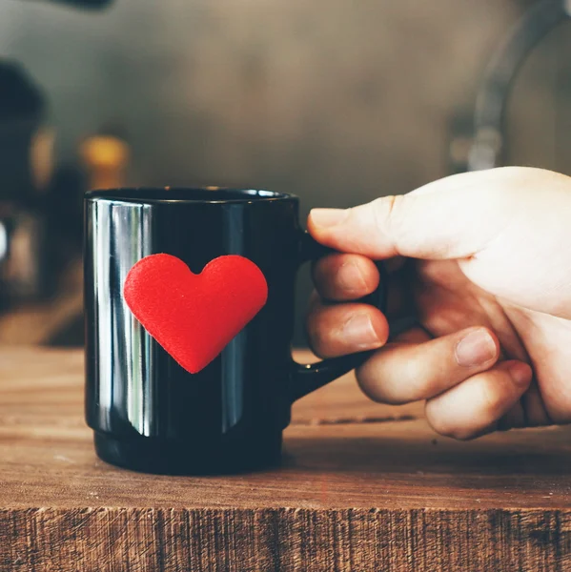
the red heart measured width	4.8 cm
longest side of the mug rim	8.4 cm
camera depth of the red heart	42.4 cm
